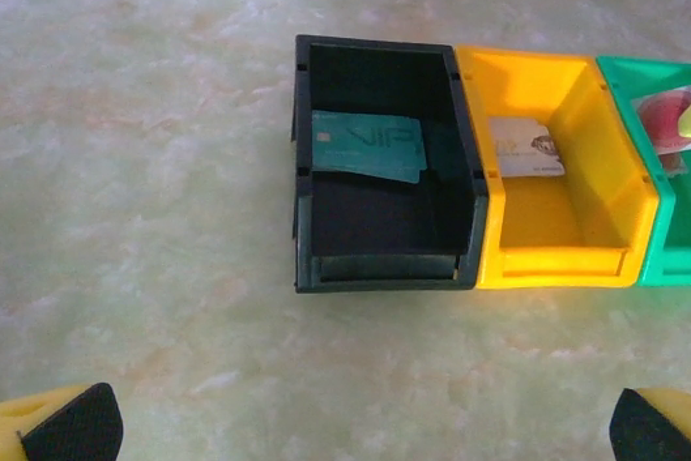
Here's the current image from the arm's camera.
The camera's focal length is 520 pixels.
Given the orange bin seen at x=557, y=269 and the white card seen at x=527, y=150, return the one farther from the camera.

The white card

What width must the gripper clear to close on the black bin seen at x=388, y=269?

12 cm

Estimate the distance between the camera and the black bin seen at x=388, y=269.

33 cm

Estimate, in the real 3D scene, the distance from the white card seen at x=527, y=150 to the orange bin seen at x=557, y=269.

13 cm

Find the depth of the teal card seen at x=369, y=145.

41 cm

